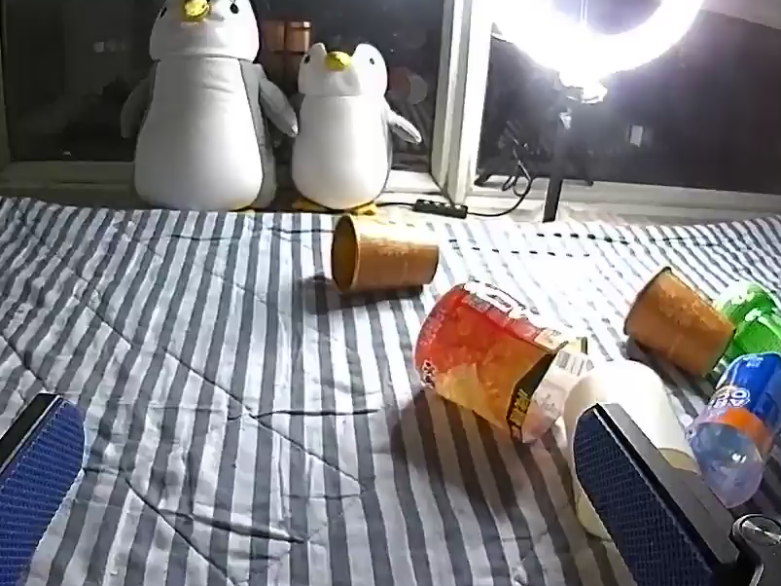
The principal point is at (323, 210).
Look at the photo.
1. If the camera's axes are x right, y forward, z up, what are the coordinates of the green bottle relative to the camera, in inches?
(14.4, 15.7, -3.6)
2. Find the cup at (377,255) in the camera frame (x right, y forward, z up) and report its coordinates in inches.
(1.6, 20.8, -1.1)
